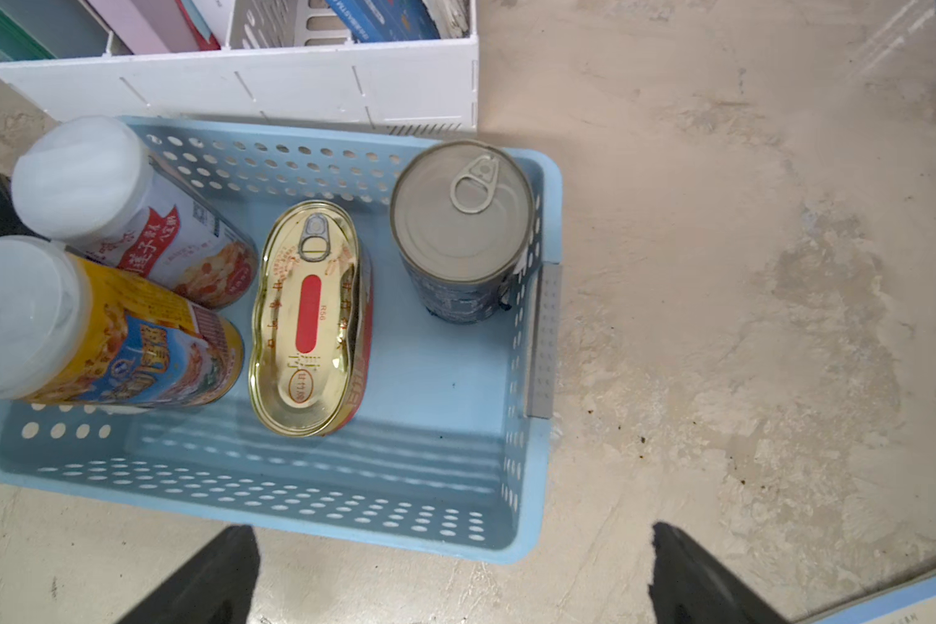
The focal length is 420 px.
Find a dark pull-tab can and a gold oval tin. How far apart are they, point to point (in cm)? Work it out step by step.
Dark pull-tab can: at (462, 226), depth ≈ 21.5 cm
Gold oval tin: at (311, 320), depth ≈ 27.5 cm
Offset across the image ≈ 10.8 cm
Depth offset = 27.5 − 21.5 = 6.0 cm
Straight-line distance = √(offset across the image² + depth offset²) = √(10.8² + 6.0²) = 12.4 cm
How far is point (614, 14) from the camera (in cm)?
37.6
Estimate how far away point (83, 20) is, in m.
0.31
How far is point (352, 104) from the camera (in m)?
0.31
